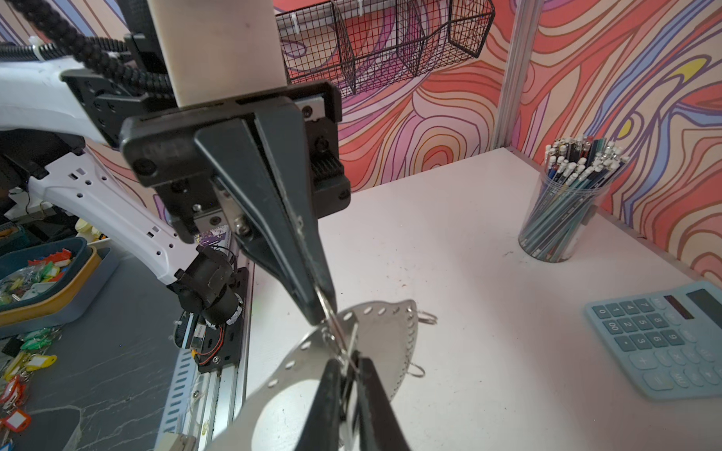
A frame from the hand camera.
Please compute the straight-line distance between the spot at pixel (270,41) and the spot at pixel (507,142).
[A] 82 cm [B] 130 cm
[A]

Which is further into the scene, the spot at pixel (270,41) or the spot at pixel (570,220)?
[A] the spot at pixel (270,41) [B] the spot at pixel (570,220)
[B]

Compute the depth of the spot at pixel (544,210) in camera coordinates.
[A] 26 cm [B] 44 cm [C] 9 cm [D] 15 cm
[B]

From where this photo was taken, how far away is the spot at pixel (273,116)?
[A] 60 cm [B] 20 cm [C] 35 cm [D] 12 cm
[D]

